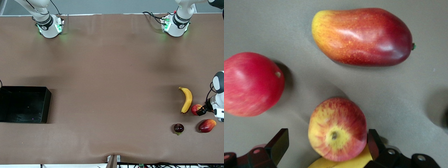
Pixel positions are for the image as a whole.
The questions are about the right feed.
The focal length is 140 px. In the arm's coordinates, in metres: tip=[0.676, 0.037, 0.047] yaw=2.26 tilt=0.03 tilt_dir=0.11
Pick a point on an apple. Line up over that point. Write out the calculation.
Apple: at (336, 129)
Spot straight below the gripper: (328, 136)
Error right in the image: about 0.011 m
Error up in the image: about 0.016 m
Image right, in the arm's axes = (cos(yaw), sin(yaw)) = (cos(2.26), sin(2.26)) = (-0.636, 0.772)
Image up, in the arm's axes = (-sin(yaw), cos(yaw)) = (-0.772, -0.636)
Move = error right * image right + error up * image up = 0.011 * (-0.636, 0.772) + 0.016 * (-0.772, -0.636) = (-0.019, -0.002) m
Goal = tip + move = (0.676, 0.037) + (-0.019, -0.002) = (0.657, 0.035) m
Length of the move = sqrt((-0.019)^2 + (-0.002)^2) = 0.019 m
Already lined up (within 0.02 m)? 0.019 < 0.02, so yes
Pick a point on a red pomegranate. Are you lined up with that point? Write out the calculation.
Red pomegranate: at (250, 84)
Spot straight below the gripper: (328, 136)
Error right in the image: about -0.077 m
Error up in the image: about 0.066 m
Image right, in the arm's axes = (cos(yaw), sin(yaw)) = (cos(2.26), sin(2.26)) = (-0.636, 0.772)
Image up, in the arm's axes = (-sin(yaw), cos(yaw)) = (-0.772, -0.636)
Move = error right * image right + error up * image up = -0.077 * (-0.636, 0.772) + 0.066 * (-0.772, -0.636) = (-0.002, -0.101) m
Goal = tip + move = (0.676, 0.037) + (-0.002, -0.101) = (0.674, -0.064) m
Length of the move = sqrt((-0.002)^2 + (-0.101)^2) = 0.101 m
Lined up (within 0.02 m)? 0.101 >= 0.02, so no
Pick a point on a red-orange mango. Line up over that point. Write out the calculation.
Red-orange mango: at (362, 36)
Spot straight below the gripper: (328, 136)
Error right in the image: about 0.039 m
Error up in the image: about 0.114 m
Image right, in the arm's axes = (cos(yaw), sin(yaw)) = (cos(2.26), sin(2.26)) = (-0.636, 0.772)
Image up, in the arm's axes = (-sin(yaw), cos(yaw)) = (-0.772, -0.636)
Move = error right * image right + error up * image up = 0.039 * (-0.636, 0.772) + 0.114 * (-0.772, -0.636) = (-0.113, -0.042) m
Goal = tip + move = (0.676, 0.037) + (-0.113, -0.042) = (0.563, -0.005) m
Length of the move = sqrt((-0.113)^2 + (-0.042)^2) = 0.121 m
Already lined up (within 0.02 m)? 0.121 >= 0.02, so no
